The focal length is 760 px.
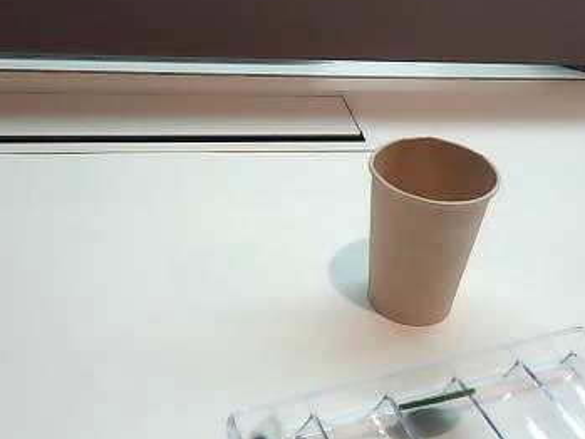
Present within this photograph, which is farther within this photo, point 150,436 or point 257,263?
point 257,263

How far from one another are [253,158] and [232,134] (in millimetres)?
42

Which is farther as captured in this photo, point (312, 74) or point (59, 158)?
point (312, 74)

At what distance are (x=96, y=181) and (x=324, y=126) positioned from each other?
202mm

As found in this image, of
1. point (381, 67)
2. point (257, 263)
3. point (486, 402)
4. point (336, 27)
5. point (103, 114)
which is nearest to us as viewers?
point (486, 402)

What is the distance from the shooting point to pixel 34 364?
40.0 cm

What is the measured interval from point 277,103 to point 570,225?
0.28m

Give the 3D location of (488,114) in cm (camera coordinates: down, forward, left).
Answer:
(-9.9, 70.2, -18.5)

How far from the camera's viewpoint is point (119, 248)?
19.13 inches

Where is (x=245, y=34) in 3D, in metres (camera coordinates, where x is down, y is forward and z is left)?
(-0.171, 0.696, 0.043)

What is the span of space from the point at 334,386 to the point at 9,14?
446mm

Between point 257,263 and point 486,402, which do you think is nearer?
point 486,402

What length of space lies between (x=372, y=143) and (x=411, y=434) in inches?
12.26

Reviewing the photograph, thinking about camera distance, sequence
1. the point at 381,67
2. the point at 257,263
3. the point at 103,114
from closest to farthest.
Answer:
the point at 257,263 < the point at 103,114 < the point at 381,67

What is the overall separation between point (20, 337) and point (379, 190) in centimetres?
20.2

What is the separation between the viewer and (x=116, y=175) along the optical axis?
55.8cm

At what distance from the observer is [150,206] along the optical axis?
0.53 meters

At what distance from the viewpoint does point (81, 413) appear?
375mm

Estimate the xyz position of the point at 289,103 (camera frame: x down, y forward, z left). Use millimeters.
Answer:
(-106, 687, 3)

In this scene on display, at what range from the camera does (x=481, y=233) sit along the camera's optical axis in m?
0.53

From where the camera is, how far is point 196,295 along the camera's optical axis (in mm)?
453

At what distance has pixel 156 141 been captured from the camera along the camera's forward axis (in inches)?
23.80

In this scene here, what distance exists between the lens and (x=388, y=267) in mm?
427
